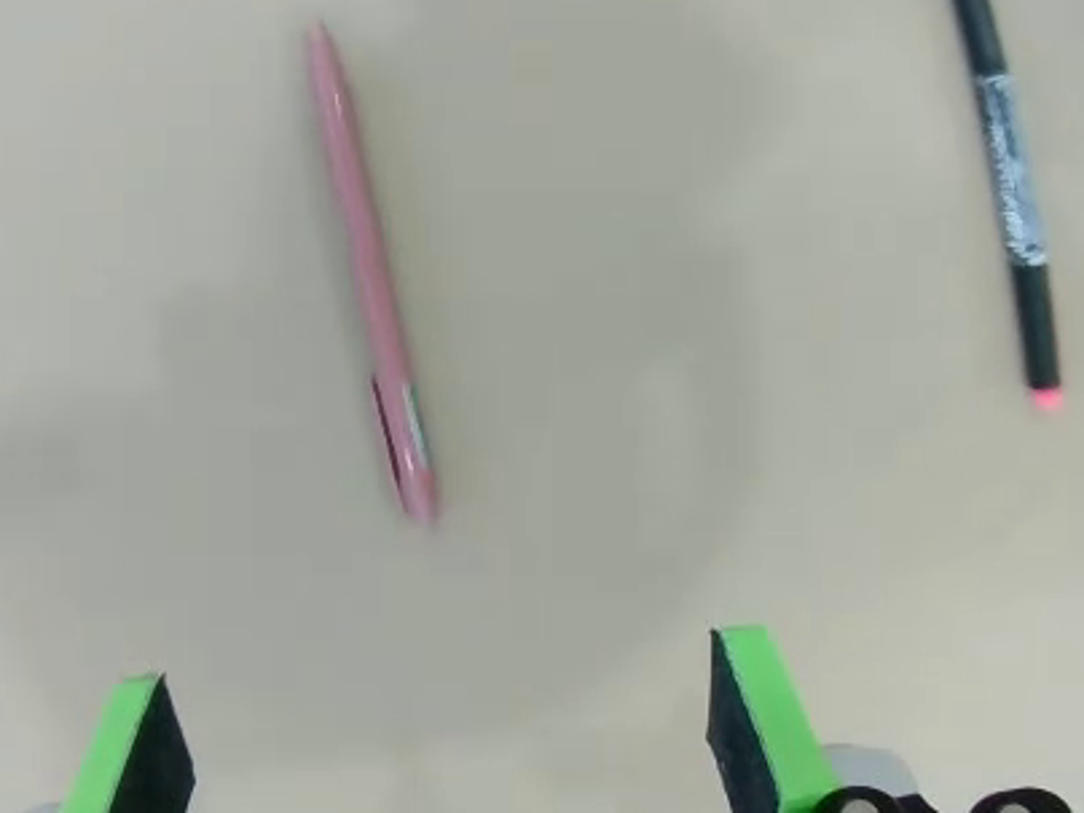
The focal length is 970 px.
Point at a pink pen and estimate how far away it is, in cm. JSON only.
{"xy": [390, 376], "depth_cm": 27.0}
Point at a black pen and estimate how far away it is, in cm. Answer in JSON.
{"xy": [994, 87], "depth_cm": 22.7}
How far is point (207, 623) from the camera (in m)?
0.31
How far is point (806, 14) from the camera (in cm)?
23.1
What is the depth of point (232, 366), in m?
0.28
